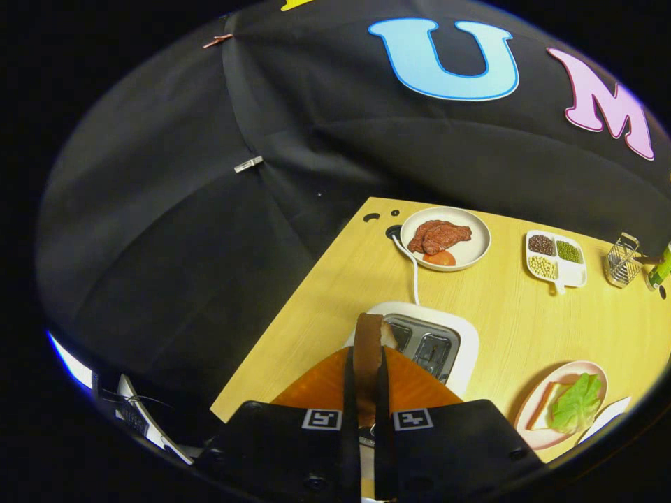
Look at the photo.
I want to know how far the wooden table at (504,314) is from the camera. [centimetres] around 29.9 cm
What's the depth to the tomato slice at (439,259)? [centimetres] around 42.8 cm
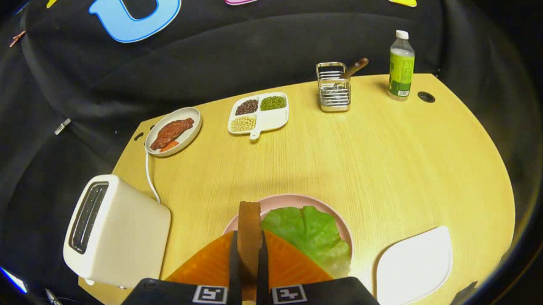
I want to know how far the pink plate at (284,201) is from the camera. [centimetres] around 30.6 cm
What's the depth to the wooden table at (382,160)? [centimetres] around 33.3 cm
